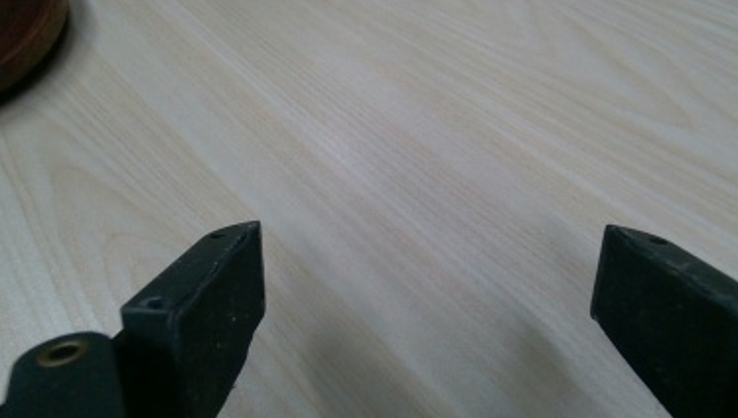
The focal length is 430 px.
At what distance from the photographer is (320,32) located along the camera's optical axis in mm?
180

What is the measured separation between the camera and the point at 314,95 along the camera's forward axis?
162 mm

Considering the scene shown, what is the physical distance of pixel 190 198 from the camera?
141 mm

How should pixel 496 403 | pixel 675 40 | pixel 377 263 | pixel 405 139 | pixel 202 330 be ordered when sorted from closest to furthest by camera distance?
1. pixel 202 330
2. pixel 496 403
3. pixel 377 263
4. pixel 405 139
5. pixel 675 40

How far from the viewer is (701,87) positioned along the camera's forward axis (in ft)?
0.518

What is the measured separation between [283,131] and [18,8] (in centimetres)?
12.5

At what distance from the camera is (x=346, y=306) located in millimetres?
121

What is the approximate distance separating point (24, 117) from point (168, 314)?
0.495 feet

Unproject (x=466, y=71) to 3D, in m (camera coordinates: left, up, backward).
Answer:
(-0.038, 0.053, -0.165)

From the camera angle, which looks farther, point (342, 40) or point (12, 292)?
point (342, 40)

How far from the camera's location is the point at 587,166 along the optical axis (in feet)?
0.465

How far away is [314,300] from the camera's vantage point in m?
0.122

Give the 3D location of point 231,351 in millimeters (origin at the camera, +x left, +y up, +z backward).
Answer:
(24, -26, -77)

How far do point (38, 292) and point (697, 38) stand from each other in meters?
0.254

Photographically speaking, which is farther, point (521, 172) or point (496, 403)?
point (521, 172)

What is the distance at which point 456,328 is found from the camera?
0.382 feet

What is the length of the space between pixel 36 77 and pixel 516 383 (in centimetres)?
20.4

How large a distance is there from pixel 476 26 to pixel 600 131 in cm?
6.8

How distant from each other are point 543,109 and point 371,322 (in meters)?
0.100

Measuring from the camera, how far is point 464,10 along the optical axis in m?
0.184

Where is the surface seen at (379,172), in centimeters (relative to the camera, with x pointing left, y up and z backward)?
(-0.4, 1.2, -14.3)

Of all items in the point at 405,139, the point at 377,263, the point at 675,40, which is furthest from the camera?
the point at 675,40

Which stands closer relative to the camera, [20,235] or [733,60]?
[20,235]
